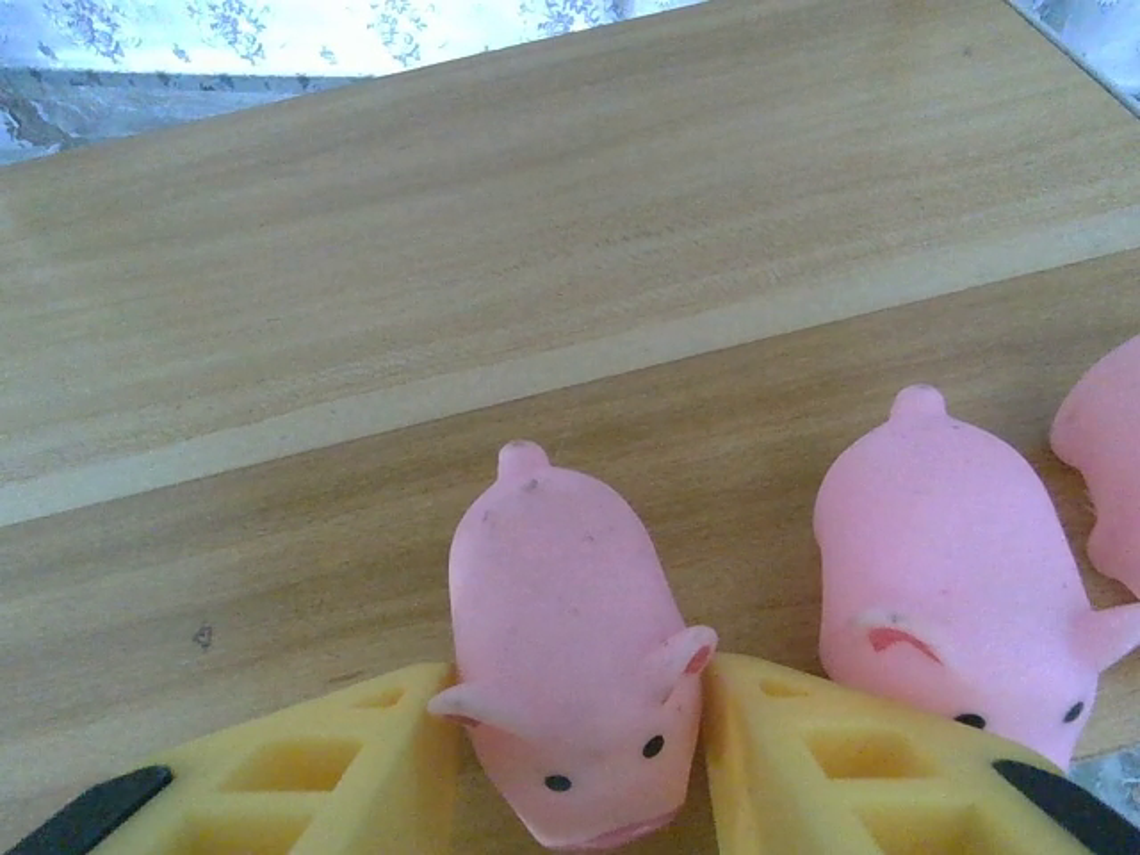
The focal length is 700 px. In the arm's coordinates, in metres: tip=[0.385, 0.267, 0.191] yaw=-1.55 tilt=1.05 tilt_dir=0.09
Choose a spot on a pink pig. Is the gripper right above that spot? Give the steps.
Pink pig: pixel (567, 659)
Spot straight below the gripper: (580, 691)
Gap right in the image ≈ 0.001 m
Gap up in the image ≈ -0.002 m
Image right, in the arm's axes = (cos(yaw), sin(yaw)) = (cos(-1.55), sin(-1.55)) = (0.021, -1.000)
Image up, in the arm's axes = (-sin(yaw), cos(yaw)) = (1.000, 0.021)
Move = gap right × image right + gap up × image up = 0.001 × (0.021, -1.000) + (-0.002) × (1.000, 0.021) = (-0.002, -0.001) m
New position = tip + move = (0.385, 0.267) + (-0.002, -0.001) = (0.383, 0.266) m
Distance to move = √((-0.002)² + (-0.001)²) = 0.002 m
Lined up (within 0.02 m)? 0.002 < 0.02, so yes
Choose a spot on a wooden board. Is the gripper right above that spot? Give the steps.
Wooden board: pixel (446, 268)
Spot straight below the gripper: (580, 691)
Gap right in the image ≈ -0.028 m
Gap up in the image ≈ 0.090 m
Image right, in the arm's axes = (cos(yaw), sin(yaw)) = (cos(-1.55), sin(-1.55)) = (0.021, -1.000)
Image up, in the arm's axes = (-sin(yaw), cos(yaw)) = (1.000, 0.021)
Move = gap right × image right + gap up × image up = -0.028 × (0.021, -1.000) + 0.090 × (1.000, 0.021) = (0.089, 0.030) m
New position = tip + move = (0.385, 0.267) + (0.089, 0.030) = (0.474, 0.297) m
Distance to move = √(0.089² + 0.030²) = 0.094 m
Lined up (within 0.02 m)? 0.094 ≥ 0.02, so no
